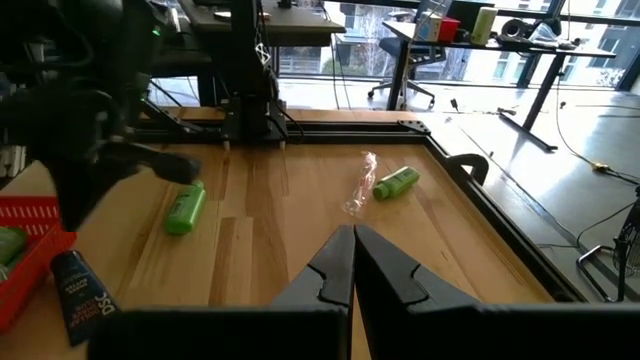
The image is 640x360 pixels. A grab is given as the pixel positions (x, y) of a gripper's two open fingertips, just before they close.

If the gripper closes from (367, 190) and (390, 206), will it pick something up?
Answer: No

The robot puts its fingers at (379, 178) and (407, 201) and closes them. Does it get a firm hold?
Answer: Yes

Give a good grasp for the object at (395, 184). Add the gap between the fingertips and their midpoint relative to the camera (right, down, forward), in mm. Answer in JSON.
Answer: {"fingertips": [[389, 173], [420, 192]], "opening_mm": 69, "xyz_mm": [137, 6, 570]}

